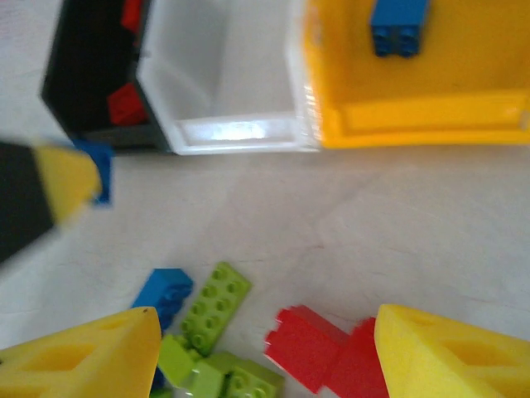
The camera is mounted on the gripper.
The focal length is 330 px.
1. How far are you from the yellow-green lego near column 216, row 304? Measure from the fingertips. Reply in plain English.
0.158 m away.
2. Gripper-to-blue brick near column 398, row 20 alignment offset, please. Reply in plain English.
Shift 0.082 m right and 0.084 m up.
3. Which way should the end effector shift to line up with the red lego near column 304, row 346, left or right? Reply in plain English.
I'm going with right.
4. Determine if the end effector, advanced 0.2 m along its pointing direction, would still be short of the blue brick near column 398, row 20. Reply YES or NO.
NO.
5. How much should the hand move up or down, in its own frame, to line up with the red lego near column 304, row 346? Reply in plain English.
I'd say 0.088 m down.
6. How far ahead along the tool axis is the red lego near column 304, row 346 from the TCP? Reply in plain English.
0.065 m.
